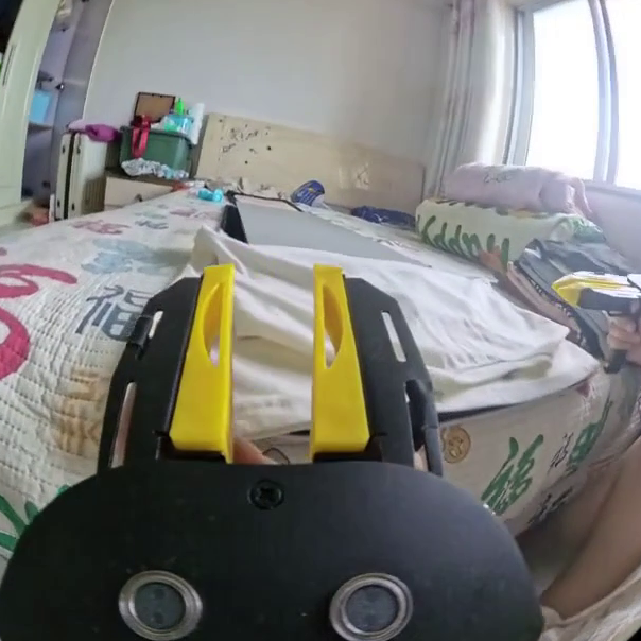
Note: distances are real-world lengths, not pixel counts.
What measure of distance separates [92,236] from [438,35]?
21.021 feet

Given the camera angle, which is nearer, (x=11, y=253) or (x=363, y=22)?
(x=11, y=253)

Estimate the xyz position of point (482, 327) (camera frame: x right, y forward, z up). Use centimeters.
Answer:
(44.8, 77.5, -3.4)

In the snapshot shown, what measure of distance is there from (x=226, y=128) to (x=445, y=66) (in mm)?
4008

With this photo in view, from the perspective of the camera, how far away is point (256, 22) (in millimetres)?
2971

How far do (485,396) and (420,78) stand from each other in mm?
5818

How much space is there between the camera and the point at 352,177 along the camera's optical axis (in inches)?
182.46

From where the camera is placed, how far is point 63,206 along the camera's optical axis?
2976 millimetres

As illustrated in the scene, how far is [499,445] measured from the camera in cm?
56.6

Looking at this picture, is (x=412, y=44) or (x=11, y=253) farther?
(x=412, y=44)

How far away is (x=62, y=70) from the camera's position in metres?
2.323

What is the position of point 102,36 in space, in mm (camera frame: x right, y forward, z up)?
(-3309, 2308, 4294)

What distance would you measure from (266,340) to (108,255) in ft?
1.925

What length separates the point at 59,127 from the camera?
2.801 meters

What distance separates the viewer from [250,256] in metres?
0.821

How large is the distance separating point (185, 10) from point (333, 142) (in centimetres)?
337.2

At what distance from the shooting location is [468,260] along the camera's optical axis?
254.4 centimetres

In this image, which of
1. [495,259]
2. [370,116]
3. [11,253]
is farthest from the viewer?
[370,116]

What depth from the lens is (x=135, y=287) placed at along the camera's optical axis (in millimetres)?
613

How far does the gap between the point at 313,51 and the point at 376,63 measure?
3.670ft

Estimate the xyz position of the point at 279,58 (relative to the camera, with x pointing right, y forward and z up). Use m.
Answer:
(-0.505, 3.406, 4.020)

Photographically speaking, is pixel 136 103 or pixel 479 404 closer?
pixel 479 404

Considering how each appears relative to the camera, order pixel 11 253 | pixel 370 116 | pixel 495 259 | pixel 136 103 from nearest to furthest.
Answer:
1. pixel 11 253
2. pixel 495 259
3. pixel 136 103
4. pixel 370 116
